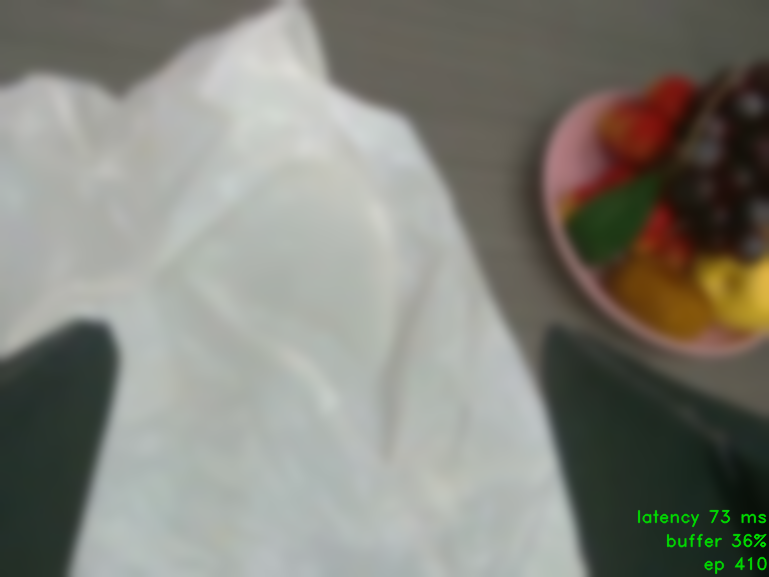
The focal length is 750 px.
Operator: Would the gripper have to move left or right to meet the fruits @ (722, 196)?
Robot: right
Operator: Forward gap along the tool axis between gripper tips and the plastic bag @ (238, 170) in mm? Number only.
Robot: 122
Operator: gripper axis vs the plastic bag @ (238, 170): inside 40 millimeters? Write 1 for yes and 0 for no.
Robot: 0
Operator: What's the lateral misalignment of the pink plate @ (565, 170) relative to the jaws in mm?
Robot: right by 159
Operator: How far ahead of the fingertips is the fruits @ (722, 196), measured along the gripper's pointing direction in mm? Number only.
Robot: 215
